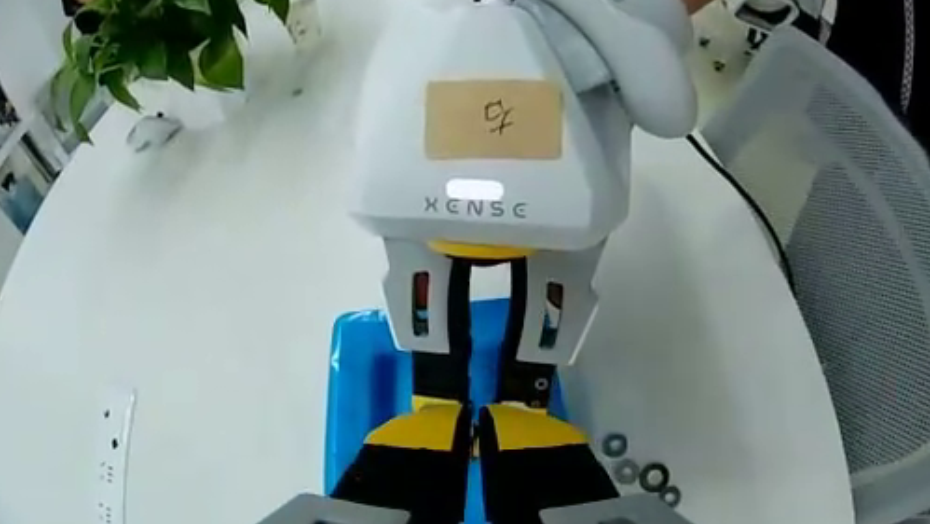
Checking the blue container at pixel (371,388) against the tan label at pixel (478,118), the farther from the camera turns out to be the blue container.
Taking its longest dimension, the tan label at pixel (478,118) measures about 1.0 inches.
